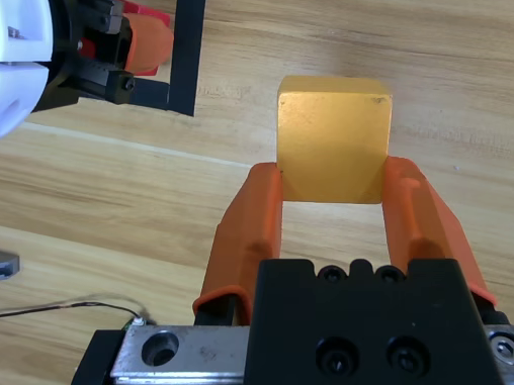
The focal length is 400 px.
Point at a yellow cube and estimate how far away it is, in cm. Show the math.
Location: (332, 117)
Endpoints: (278, 137), (388, 141)
Apparent span = sqrt((388 - 278)^2 + (141 - 137)^2) = 110 px
True span: about 4.0 cm
Distance from the camera = focal length * true span / apparent span = 400 * 4.0 / 110 = 14.5 cm
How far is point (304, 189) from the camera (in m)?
0.149
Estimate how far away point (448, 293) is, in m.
0.076
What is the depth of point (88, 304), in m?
0.328
